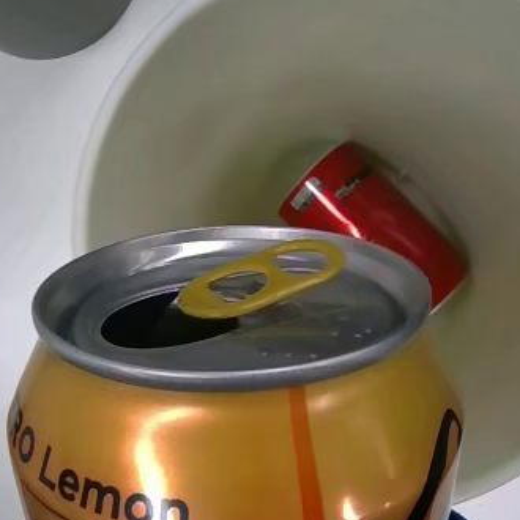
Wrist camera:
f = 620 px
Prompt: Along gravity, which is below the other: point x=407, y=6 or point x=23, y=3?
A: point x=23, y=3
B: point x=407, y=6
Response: A

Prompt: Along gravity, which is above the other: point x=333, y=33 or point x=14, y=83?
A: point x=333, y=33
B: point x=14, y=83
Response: A

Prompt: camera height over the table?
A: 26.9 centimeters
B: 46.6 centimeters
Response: B

